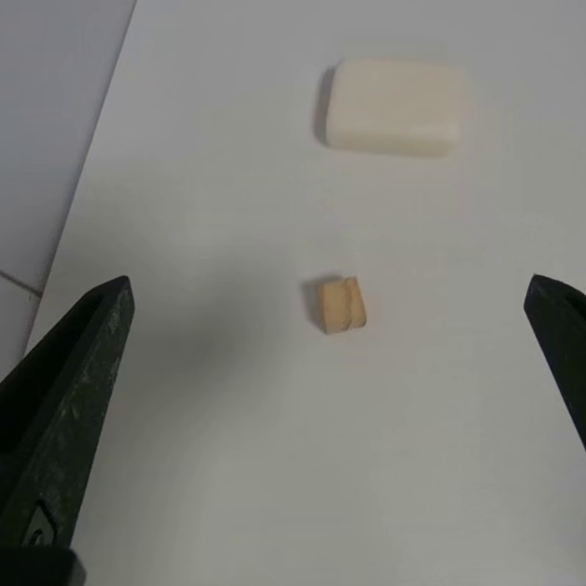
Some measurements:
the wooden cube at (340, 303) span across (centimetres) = 2.4
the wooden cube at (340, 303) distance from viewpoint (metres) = 0.312
